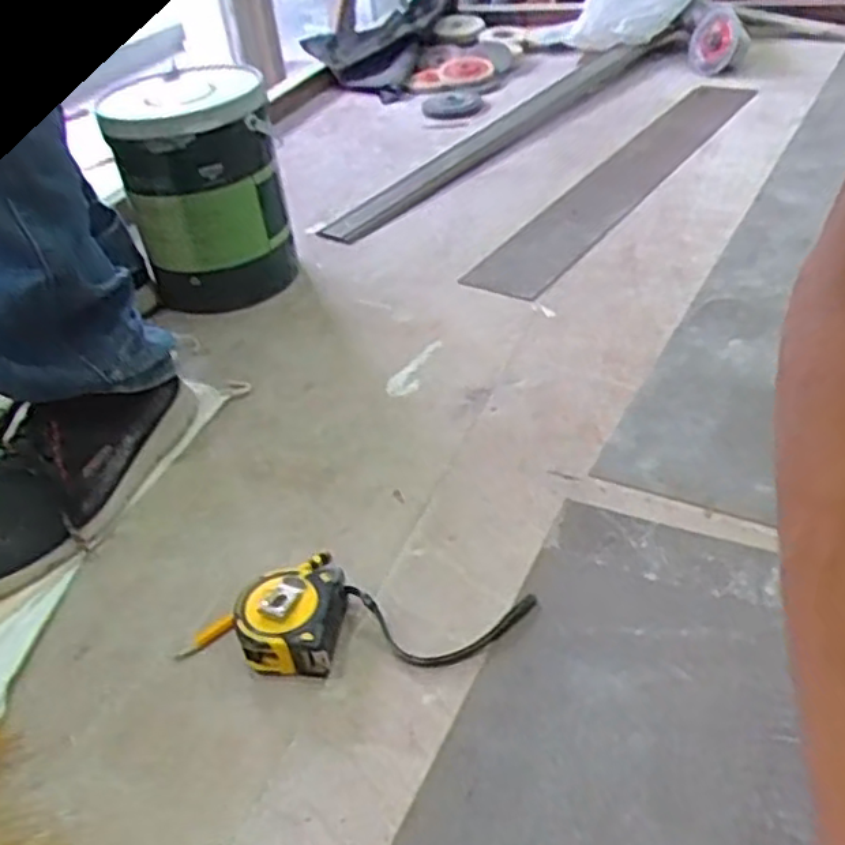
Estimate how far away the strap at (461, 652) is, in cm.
55.4
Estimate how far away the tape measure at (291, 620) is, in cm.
55.2
